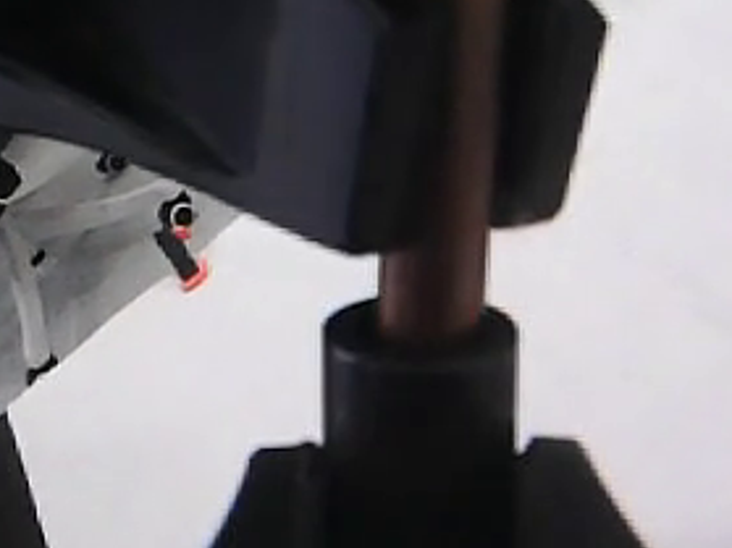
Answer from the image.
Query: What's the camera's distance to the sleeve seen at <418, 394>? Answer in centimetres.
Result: 10.5 cm.
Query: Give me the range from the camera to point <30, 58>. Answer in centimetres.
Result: It's 14.9 cm away.
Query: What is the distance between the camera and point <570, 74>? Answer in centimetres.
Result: I'd estimate 11.1 cm.
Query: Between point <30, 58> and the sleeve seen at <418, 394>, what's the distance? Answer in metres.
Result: They're about 0.070 m apart.
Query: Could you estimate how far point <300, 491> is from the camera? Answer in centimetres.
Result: It's about 10.8 cm away.
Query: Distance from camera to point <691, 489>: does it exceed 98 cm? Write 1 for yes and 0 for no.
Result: 0
